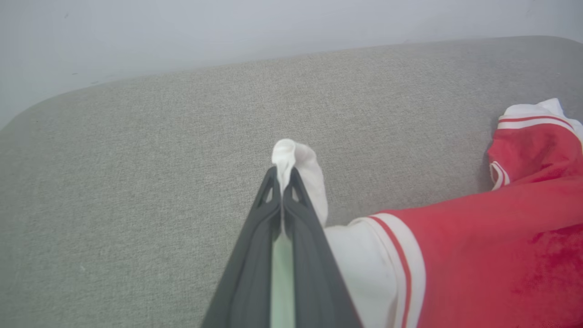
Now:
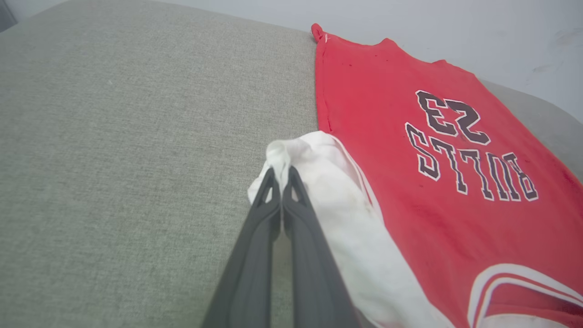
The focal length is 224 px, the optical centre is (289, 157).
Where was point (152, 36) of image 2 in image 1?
[106, 164]
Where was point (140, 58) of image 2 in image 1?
[102, 211]
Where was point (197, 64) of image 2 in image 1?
[166, 193]
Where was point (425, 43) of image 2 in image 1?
[407, 12]
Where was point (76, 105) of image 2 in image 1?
[61, 316]
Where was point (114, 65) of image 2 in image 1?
[78, 235]
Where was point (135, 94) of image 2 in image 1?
[113, 275]
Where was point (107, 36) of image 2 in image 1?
[59, 185]
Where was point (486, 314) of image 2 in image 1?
out of view
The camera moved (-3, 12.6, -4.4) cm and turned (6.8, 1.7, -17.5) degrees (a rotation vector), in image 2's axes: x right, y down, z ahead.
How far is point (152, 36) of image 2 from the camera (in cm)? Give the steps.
Same point in image 1: (106, 164)
Lens distortion: small
Corrected for the turn = (106, 164) rotated by (-6.8, -1.7, 17.5) degrees = (98, 133)
Parallax in y = 133 - 36 = 97 px
Pixels from centre = 133 - 157 = -24 px
Depth = (focal length × move down - pixels from centre × move ahead) / parallax = (224 × 12.6 - (-24) × (-4.4)) / 97 = (2822.4 - 105.6) / 97 = 2716.8 / 97 = 28.0 cm
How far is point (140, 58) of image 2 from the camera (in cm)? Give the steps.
Same point in image 1: (102, 211)
Lens distortion: too large to triangulate
Depth by eye ≈ 23.8 cm
